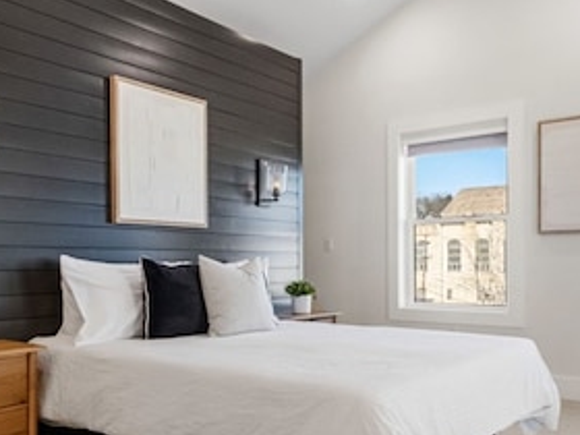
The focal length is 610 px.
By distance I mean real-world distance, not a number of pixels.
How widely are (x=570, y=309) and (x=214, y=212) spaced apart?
107 inches

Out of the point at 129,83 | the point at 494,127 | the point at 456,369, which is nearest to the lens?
the point at 456,369

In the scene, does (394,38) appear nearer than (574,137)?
No

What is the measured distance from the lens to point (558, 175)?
4469 millimetres

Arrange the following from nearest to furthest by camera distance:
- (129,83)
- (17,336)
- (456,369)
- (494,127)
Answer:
(456,369)
(17,336)
(129,83)
(494,127)

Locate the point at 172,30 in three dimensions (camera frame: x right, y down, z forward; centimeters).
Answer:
(-77, -124, 432)

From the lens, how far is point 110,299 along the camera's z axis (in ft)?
10.8

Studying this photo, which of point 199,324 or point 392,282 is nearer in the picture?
point 199,324

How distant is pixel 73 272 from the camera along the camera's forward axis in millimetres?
3320

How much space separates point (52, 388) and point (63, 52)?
1868 mm

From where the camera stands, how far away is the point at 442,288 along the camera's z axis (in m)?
5.27

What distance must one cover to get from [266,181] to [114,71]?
1397 millimetres

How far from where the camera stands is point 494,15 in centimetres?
494

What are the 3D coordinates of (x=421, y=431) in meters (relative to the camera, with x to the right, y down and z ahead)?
(0.44, 0.72, 1.96)

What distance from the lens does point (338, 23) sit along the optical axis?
17.9 ft

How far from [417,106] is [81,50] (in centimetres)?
281

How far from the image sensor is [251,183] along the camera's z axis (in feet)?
15.8

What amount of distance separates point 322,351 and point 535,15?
340cm

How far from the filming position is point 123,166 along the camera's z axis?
3883mm

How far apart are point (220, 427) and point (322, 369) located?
1.41ft

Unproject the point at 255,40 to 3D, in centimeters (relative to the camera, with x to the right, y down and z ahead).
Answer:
(-25, -137, 499)

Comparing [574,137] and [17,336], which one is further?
[574,137]

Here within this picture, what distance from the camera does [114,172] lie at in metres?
3.84
